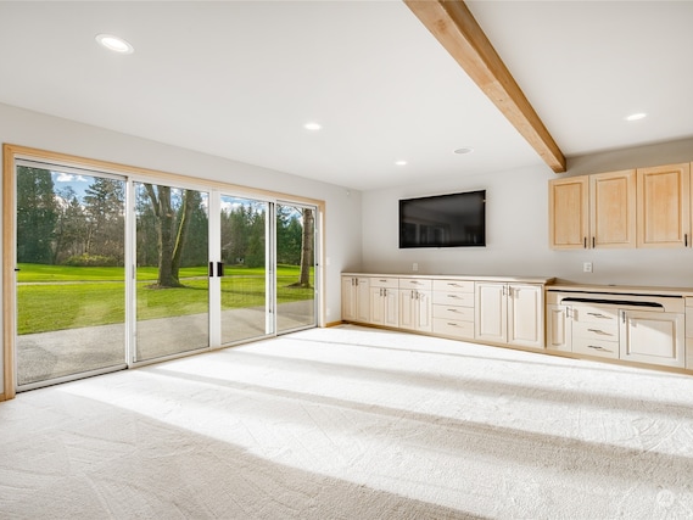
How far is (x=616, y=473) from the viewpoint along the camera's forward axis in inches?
72.8

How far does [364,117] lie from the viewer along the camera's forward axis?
3.19 m

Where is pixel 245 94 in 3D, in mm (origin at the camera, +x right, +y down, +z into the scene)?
(-797, -1310, 2770)

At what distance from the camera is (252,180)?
16.0 ft

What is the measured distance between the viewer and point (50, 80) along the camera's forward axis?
8.51 feet

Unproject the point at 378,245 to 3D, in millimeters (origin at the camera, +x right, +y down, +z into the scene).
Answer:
(602, -273, 6504)

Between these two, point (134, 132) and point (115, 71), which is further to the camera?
point (134, 132)

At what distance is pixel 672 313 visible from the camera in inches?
134

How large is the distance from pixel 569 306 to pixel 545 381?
47.3 inches

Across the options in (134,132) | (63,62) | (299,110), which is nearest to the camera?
(63,62)

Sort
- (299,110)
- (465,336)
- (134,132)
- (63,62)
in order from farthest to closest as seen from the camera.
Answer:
(465,336), (134,132), (299,110), (63,62)

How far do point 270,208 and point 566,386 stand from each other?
13.9 feet

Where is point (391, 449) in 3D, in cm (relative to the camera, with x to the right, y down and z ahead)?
(28, 117, 213)

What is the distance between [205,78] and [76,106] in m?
1.37

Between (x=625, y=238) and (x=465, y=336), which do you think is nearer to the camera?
(x=625, y=238)

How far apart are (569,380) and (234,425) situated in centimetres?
306

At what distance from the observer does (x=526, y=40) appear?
2.07 meters

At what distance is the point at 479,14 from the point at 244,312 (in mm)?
4343

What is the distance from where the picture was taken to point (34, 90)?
2.74 meters

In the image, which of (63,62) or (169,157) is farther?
(169,157)

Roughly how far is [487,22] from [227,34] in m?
1.49

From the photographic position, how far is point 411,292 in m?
5.39

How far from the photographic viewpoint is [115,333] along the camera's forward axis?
3.79 metres
